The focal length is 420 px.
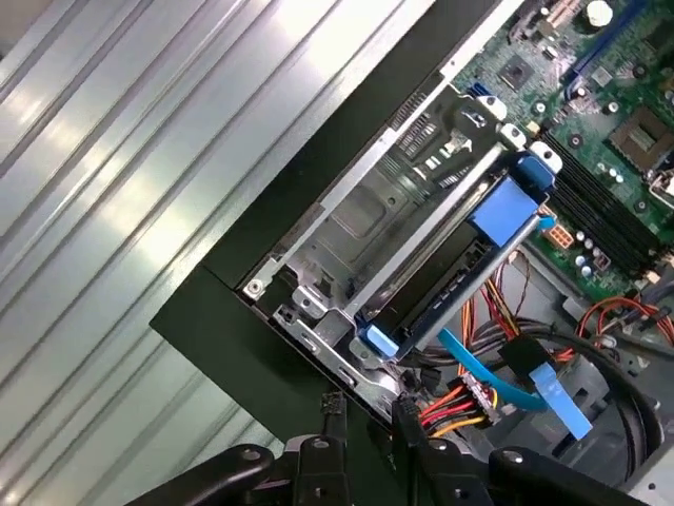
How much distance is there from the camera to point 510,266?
1.122 ft

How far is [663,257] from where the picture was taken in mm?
320

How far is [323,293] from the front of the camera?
225mm

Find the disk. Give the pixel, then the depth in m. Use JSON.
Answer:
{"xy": [453, 286], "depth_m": 0.200}

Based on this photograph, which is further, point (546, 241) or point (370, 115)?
point (546, 241)

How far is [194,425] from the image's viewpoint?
35.5 centimetres

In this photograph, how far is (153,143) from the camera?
0.344 m

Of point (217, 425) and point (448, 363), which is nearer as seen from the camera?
point (448, 363)

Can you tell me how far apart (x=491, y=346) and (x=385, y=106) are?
0.641 feet

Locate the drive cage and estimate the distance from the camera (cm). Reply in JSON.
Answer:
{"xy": [369, 211], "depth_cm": 34.4}

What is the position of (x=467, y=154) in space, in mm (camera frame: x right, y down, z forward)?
(74, -59, 235)

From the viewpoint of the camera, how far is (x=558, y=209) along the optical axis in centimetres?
33.2

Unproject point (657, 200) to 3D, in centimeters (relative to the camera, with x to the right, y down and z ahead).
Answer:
(25.8, -4.6, 33.1)

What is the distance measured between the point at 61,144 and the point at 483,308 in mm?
368

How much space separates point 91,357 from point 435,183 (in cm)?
32.1

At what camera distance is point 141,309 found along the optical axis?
1.150ft

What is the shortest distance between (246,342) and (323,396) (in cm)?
4.6

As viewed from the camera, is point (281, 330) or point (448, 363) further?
point (448, 363)

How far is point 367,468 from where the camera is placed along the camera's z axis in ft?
0.594
